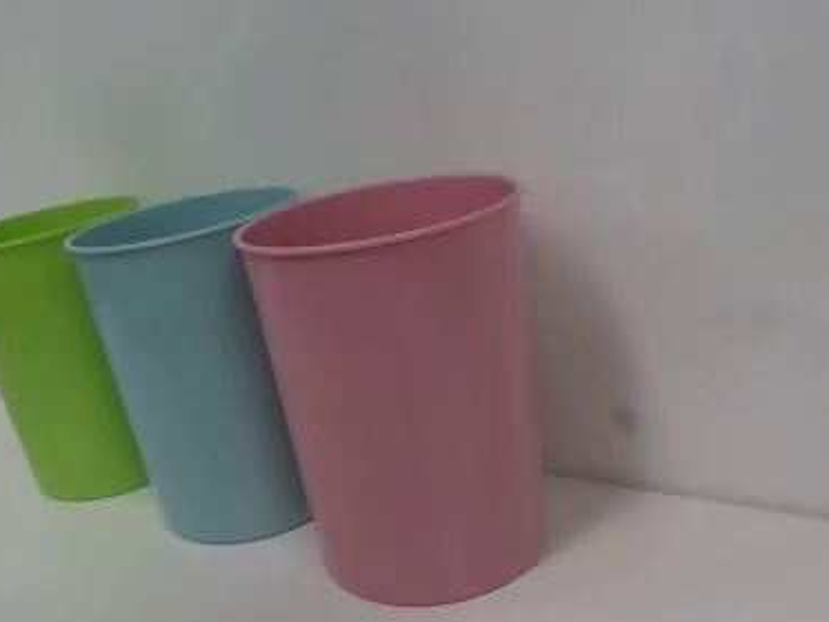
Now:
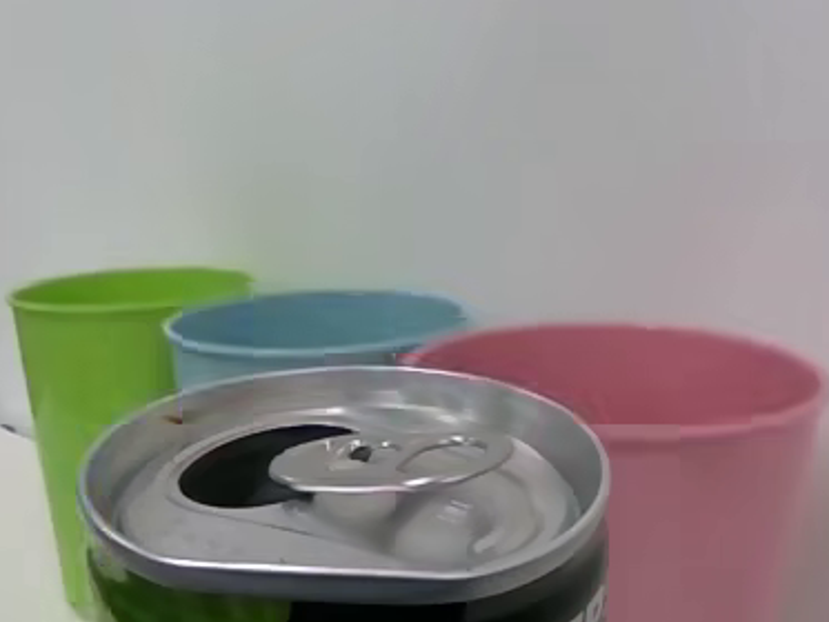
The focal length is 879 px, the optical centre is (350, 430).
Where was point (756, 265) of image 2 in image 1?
[489, 117]
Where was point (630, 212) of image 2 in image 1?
[398, 93]
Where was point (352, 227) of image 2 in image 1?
[206, 142]
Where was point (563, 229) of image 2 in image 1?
[356, 115]
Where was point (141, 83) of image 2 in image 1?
[14, 49]
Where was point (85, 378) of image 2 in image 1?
[15, 299]
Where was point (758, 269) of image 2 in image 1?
[491, 120]
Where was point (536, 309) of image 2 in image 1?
[351, 181]
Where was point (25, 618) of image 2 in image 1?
[9, 505]
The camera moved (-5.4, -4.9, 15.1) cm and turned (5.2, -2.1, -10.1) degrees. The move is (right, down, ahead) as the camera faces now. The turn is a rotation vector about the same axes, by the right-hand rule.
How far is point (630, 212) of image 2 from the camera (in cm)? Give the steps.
Match in image 1: (398, 93)
Lens distortion: small
Without the rotation = (398, 93) rotated by (-5.2, 2.1, 10.1) degrees = (478, 196)
Parallax in x = 478 - 630 = -152 px
Pixels from centre = 478 - 350 = 128 px
Depth = (focal length * move right - pixels from centre * move ahead) / parallax = (879 * (-5.4) - 128 * 15.1) / (-152) = (-4746.6 - 1932.8) / (-152) = -6679.4 / (-152) = 43.9 cm
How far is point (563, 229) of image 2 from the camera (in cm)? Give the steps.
Match in image 1: (356, 115)
Lens distortion: small
Without the rotation = (356, 115) rotated by (-5.2, 2.1, 10.1) degrees = (434, 210)
Parallax in x = 434 - 563 = -129 px
Pixels from centre = 434 - 350 = 84 px
Depth = (focal length * move right - pixels from centre * move ahead) / parallax = (879 * (-5.4) - 84 * 15.1) / (-129) = (-4746.6 - 1268.4) / (-129) = -6015 / (-129) = 46.6 cm
